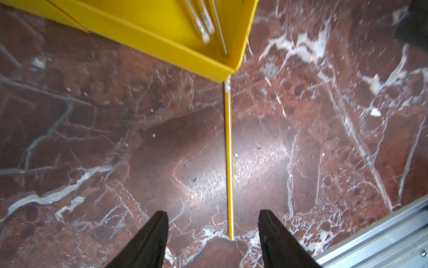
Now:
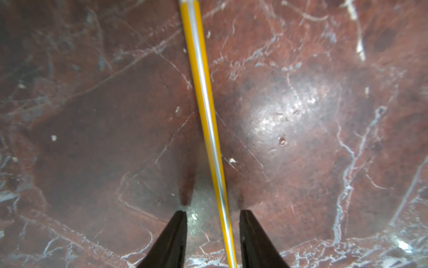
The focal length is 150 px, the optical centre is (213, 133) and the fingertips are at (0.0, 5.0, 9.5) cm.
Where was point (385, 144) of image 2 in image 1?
[301, 152]
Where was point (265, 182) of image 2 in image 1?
[252, 169]
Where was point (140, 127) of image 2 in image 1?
[197, 134]
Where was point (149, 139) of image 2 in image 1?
[199, 140]
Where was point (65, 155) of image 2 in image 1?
[155, 145]
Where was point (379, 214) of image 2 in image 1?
[309, 194]
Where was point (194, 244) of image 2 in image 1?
[208, 215]
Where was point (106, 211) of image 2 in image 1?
[161, 184]
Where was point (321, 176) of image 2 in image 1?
[277, 168]
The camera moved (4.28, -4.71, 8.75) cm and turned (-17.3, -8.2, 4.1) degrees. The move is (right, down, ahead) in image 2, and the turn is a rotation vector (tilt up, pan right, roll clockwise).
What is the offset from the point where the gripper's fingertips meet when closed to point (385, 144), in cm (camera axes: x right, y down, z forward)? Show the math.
Match in image 1: (301, 152)
Lens distortion: small
With the camera's turn undone = (301, 152) rotated by (17.3, 8.2, -4.1) degrees = (334, 98)
Disparity in x = 334 - 385 = -51 px
Pixels from centre = 334 - 213 = 121 px
Depth = (focal length × move right - pixels from centre × move ahead) / disparity = (150 × 4.28 - 121 × 8.75) / (-51) = (642 - 1058.75) / (-51) = -416.75 / (-51) = 8.2 cm
Right of the camera = (x - centre x) × depth / focal length = (385 - 213) × 8.2 / 150 = 9.4 cm
Down from the camera = (y - centre y) × depth / focal length = (144 - 133) × 8.2 / 150 = 0.6 cm
Offset = (right, down, depth) - fingertips = (9.4, 0.6, 8.2) - (0.0, 5.0, 9.5) = (9.4, -4.4, -1.3) cm
Between the fingers? no
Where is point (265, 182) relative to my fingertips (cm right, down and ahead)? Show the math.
Match in image 1: (252, 169)
Lens distortion: small
With the camera's turn undone = (252, 169) rotated by (17.3, 8.2, -4.1) degrees = (276, 120)
Disparity in y = 120 - 182 = -62 px
Pixels from centre = 120 - 133 = -13 px
Depth = (focal length × move down - pixels from centre × move ahead) / disparity = (150 × (-4.71) - (-13) × 8.75) / (-62) = (-706.5 - (-113.75)) / (-62) = -592.75 / (-62) = 9.6 cm
Right of the camera ≈ 3.3 cm
Down from the camera ≈ 2.9 cm
Offset = (right, down, depth) - fingertips = (3.3, 2.9, 9.6) - (0.0, 5.0, 9.5) = (3.3, -2.1, 0.1) cm
Between the fingers? no
